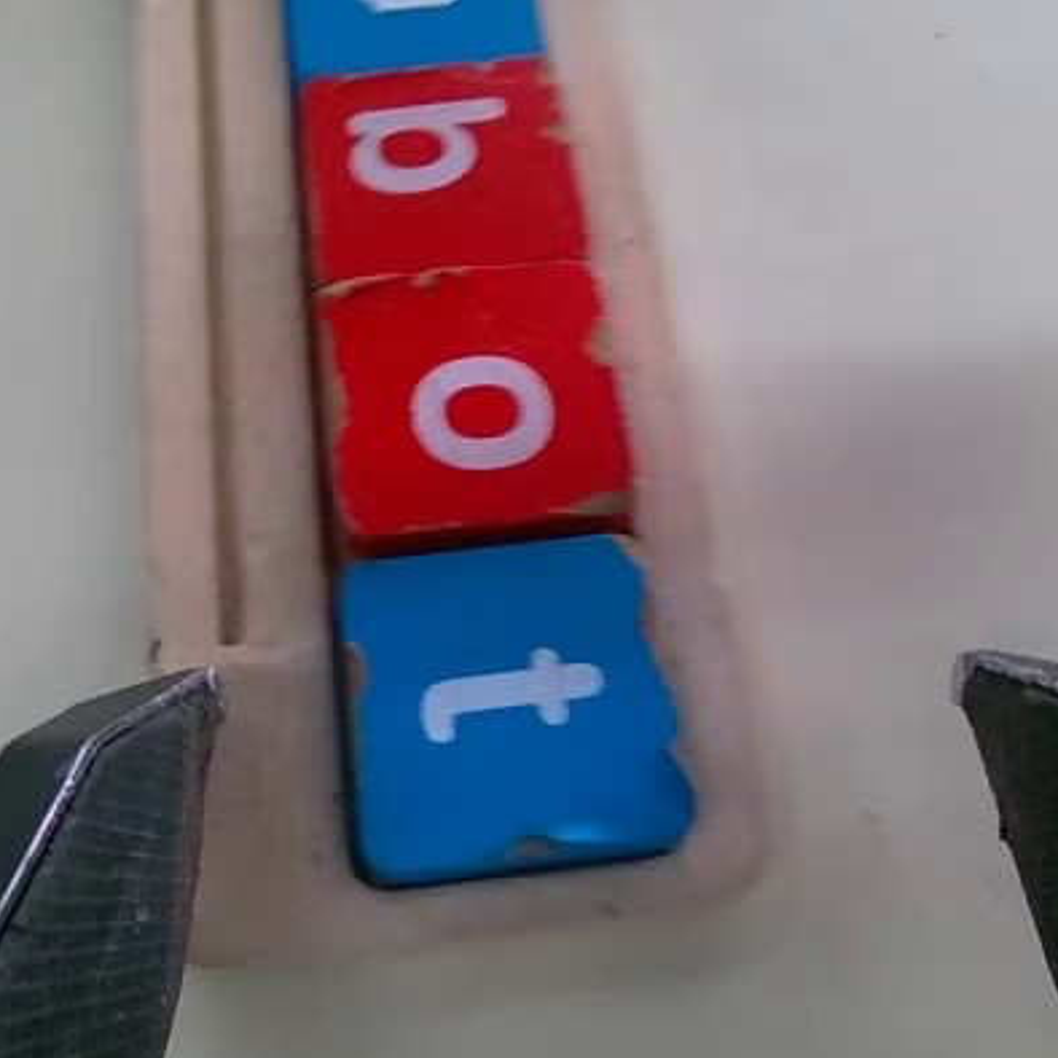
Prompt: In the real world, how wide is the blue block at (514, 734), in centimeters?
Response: 2.9 cm

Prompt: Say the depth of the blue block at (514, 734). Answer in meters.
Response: 0.096 m

